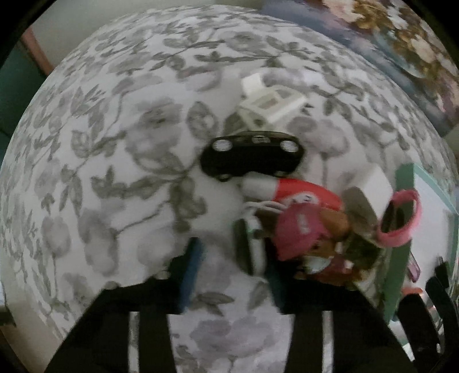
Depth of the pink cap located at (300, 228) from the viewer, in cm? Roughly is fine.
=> 8 centimetres.
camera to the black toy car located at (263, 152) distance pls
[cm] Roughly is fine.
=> 11 centimetres.
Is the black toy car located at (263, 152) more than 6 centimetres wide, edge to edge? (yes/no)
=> No.
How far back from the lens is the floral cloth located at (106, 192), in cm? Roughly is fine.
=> 13 centimetres.
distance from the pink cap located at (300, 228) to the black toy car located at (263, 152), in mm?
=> 53 millimetres.
